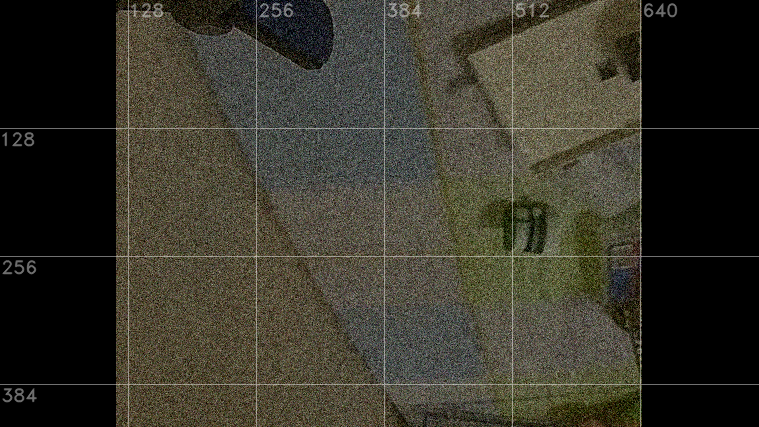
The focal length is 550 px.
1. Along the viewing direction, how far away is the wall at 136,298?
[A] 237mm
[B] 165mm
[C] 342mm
[A]
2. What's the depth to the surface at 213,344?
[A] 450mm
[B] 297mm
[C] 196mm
[B]
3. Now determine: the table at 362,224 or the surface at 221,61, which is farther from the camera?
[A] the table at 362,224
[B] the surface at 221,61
[A]
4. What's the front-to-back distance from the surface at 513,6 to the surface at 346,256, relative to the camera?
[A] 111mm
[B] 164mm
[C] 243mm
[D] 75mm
[B]
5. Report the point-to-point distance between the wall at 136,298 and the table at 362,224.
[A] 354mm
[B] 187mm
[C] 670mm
[B]
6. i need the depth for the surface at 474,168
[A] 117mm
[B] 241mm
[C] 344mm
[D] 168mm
[C]
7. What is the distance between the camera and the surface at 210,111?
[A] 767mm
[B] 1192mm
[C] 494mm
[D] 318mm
[D]
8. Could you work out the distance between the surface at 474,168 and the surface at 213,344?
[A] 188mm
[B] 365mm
[A]
